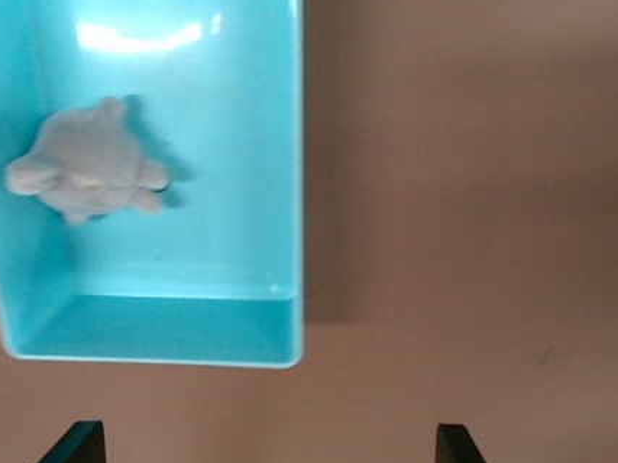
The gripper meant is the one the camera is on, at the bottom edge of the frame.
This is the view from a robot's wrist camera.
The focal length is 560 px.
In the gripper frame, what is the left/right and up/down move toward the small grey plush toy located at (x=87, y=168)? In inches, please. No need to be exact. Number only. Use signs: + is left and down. (+6, -4)
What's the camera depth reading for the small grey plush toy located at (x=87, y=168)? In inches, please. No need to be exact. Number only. 17
